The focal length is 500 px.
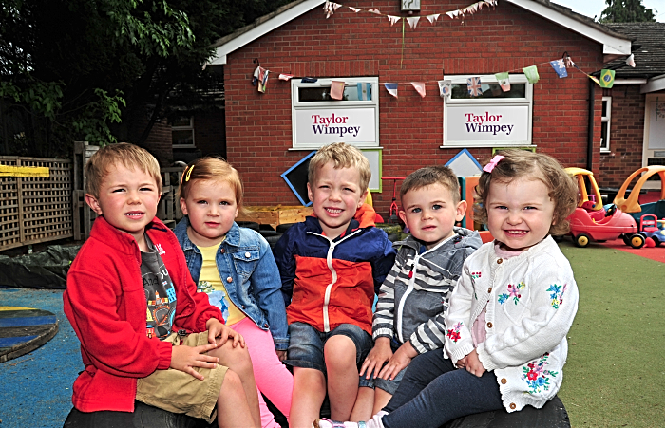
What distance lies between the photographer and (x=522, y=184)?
65.4 inches

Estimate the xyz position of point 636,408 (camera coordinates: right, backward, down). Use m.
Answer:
(1.61, -2.63, 1.03)

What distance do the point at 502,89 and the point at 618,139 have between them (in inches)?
240

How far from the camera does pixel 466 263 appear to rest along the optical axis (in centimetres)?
187

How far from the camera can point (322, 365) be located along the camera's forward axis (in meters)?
2.05

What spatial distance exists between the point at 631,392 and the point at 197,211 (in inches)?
102

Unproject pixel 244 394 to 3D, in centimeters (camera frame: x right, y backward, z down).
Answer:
(-30, -172, 62)

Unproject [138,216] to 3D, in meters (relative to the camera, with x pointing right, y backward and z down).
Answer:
(-0.69, -1.76, 0.01)

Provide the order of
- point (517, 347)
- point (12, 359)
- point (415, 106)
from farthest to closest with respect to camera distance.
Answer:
point (415, 106) > point (12, 359) > point (517, 347)

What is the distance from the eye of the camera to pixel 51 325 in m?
3.75

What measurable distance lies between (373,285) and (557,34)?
8.83 meters

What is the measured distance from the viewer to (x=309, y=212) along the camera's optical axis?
8.24 m

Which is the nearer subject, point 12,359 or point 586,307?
point 12,359

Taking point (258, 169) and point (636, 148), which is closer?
point (258, 169)

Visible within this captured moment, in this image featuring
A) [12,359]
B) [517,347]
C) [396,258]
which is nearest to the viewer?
[517,347]

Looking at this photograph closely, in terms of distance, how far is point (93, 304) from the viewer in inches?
61.3

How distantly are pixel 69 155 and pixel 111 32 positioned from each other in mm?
2450

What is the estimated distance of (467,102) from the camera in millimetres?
9508

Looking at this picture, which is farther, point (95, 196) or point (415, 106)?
point (415, 106)

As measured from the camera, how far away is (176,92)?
14.3 meters

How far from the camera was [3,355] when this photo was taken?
307 cm

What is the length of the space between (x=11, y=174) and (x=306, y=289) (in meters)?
6.41

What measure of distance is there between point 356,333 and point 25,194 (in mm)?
7061
